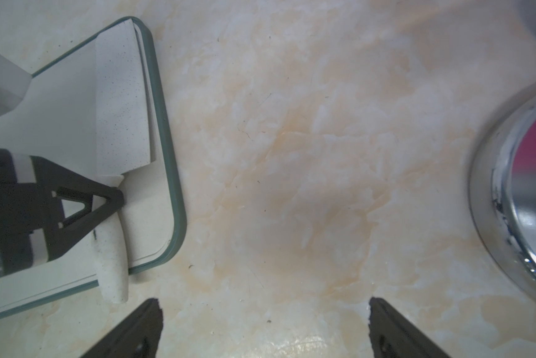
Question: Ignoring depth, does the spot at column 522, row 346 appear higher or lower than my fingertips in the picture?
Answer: lower

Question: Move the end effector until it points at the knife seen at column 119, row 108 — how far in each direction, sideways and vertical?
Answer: left 0.169 m, up 0.046 m

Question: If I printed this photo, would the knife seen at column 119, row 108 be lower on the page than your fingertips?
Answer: no

